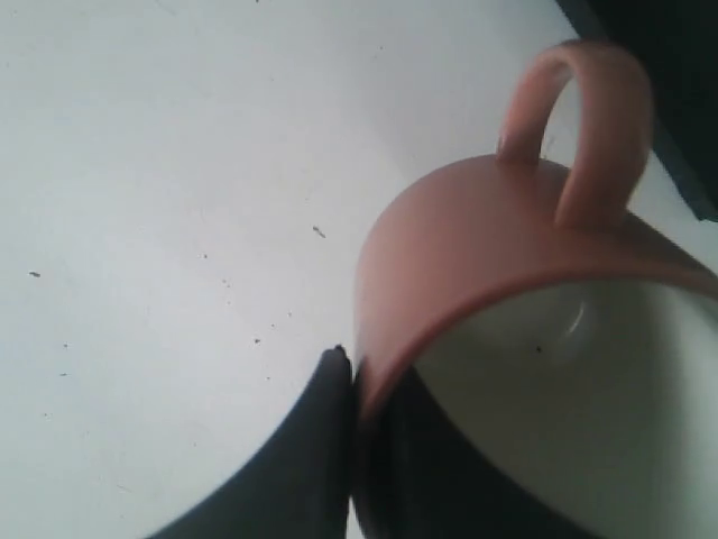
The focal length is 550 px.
Find which of the spot at pixel (109, 468) and the spot at pixel (598, 239) lies farther from the camera.
the spot at pixel (109, 468)
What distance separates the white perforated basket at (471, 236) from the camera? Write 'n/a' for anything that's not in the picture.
n/a
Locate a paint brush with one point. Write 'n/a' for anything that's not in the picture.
n/a
Looking at this photo, what's the depth of the spot at pixel (313, 190)?
27.1 centimetres
The mug at (471, 240): more than 20 centimetres from the lens or not? Answer yes or no. Write 'n/a' for anything that's not in the picture.
no
